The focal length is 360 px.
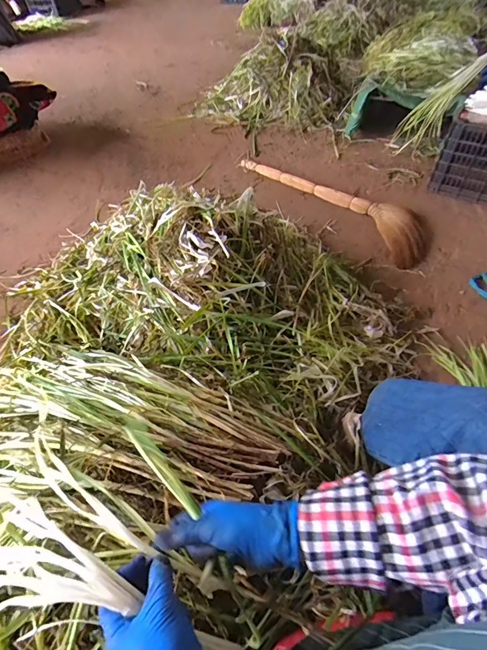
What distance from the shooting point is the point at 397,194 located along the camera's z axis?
149.2cm

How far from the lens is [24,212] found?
1426 mm

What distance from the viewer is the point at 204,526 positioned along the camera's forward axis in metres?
0.354

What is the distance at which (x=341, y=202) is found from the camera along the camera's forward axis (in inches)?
55.35

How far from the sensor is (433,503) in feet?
1.053

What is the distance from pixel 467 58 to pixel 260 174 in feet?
3.303

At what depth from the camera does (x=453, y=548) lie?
1.002 feet

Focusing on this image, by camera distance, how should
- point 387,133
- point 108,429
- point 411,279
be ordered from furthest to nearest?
point 387,133, point 411,279, point 108,429

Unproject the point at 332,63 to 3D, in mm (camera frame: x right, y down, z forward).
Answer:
(462, -1353, 1855)

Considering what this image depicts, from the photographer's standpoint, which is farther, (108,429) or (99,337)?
(99,337)

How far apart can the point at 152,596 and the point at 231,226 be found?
31.35 inches

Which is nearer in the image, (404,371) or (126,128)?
(404,371)

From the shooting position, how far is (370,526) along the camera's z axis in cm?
32.5

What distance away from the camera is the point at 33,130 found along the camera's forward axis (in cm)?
171.7

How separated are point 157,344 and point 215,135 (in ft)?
4.671

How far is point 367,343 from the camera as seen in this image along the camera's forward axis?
0.946 meters

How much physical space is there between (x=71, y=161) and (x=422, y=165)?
5.340ft

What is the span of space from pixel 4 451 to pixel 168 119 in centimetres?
190.4

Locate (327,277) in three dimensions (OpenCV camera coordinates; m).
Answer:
(0.230, -0.130, 0.983)

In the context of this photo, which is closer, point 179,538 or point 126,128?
point 179,538

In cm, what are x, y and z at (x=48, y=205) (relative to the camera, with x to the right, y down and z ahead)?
(-79.5, -48.8, 145.8)

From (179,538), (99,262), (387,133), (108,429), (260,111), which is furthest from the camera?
(260,111)

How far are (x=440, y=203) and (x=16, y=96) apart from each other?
6.130 feet
